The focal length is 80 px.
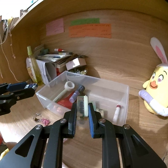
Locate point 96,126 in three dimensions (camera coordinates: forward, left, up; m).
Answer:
(0.071, -0.013, -0.043)

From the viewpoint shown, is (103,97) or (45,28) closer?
(103,97)

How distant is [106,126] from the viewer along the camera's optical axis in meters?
0.067

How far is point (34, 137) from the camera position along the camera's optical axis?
0.155 feet

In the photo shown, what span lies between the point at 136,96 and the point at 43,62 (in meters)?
0.428

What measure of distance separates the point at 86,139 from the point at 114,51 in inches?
13.11

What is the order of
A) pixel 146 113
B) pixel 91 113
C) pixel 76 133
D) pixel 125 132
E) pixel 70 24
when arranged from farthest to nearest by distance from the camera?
pixel 70 24 > pixel 146 113 > pixel 76 133 > pixel 91 113 > pixel 125 132

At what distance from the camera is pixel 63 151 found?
14.3 cm

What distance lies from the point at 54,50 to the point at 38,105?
0.325 meters

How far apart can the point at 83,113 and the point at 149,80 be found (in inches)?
11.33

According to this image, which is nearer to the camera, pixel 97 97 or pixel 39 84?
pixel 97 97

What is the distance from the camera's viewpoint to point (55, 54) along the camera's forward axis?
34.2 cm

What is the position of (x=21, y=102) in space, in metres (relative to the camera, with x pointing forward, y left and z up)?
(0.282, 0.292, -0.086)

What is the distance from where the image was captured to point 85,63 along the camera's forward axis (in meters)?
0.383

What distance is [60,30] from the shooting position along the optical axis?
13.75 inches

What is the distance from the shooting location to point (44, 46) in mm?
457

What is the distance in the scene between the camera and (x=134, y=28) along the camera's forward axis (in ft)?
0.677
